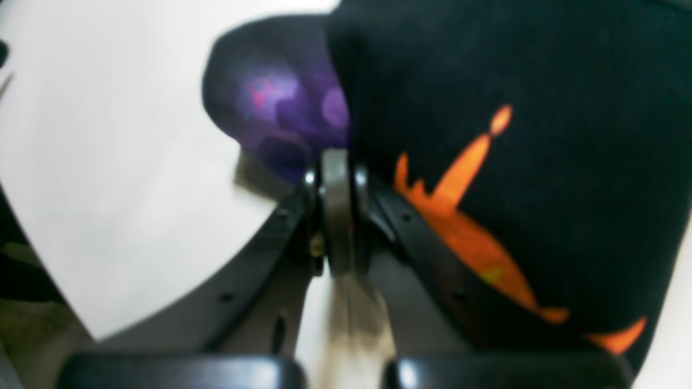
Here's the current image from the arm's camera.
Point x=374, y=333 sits 12.3 centimetres from the camera.
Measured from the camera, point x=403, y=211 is 8.5 centimetres away.
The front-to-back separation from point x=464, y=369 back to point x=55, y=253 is 12.6 centimetres.
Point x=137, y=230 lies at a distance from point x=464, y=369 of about 17.2 centimetres.
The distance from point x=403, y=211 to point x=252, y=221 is 8.6 centimetres.
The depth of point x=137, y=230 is 15.5 centimetres.
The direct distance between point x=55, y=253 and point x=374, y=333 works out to 18.1 centimetres.
